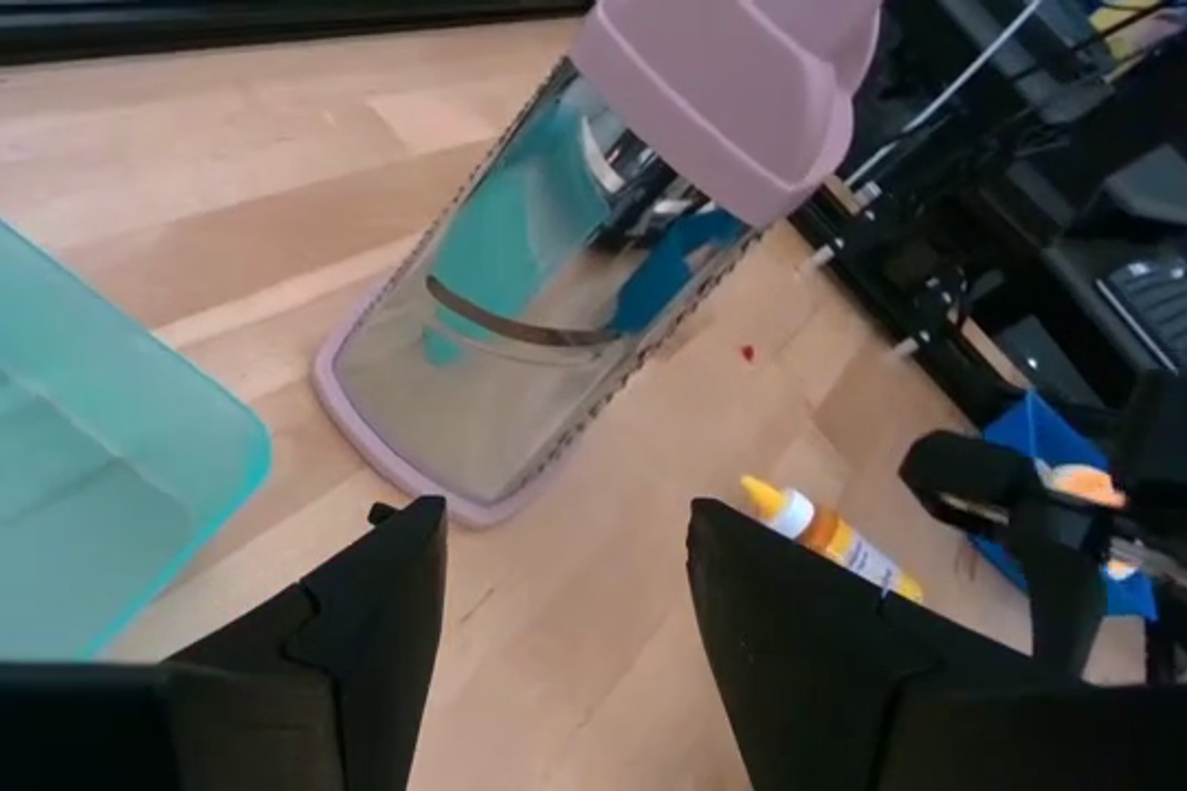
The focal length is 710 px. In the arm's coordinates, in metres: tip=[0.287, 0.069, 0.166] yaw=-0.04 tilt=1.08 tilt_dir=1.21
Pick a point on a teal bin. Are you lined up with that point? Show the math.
Teal bin: at (25, 460)
Where the gripper would land if it went straight down: (256, 742)
Gap right in the image ≈ -0.095 m
Gap up in the image ≈ 0.077 m
Image right, in the arm's axes = (cos(yaw), sin(yaw)) = (cos(-0.04), sin(-0.04)) = (0.999, -0.040)
Image up, in the arm's axes = (-sin(yaw), cos(yaw)) = (0.040, 0.999)
Move = gap right * image right + gap up * image up = -0.095 * (0.999, -0.040) + 0.077 * (0.040, 0.999) = (-0.092, 0.081) m
Goal = tip + move = (0.287, 0.069) + (-0.092, 0.081) = (0.195, 0.150) m
Length of the move = sqrt((-0.092)^2 + 0.081^2) = 0.123 m
Lined up (within 0.02 m)? 0.123 >= 0.02, so no
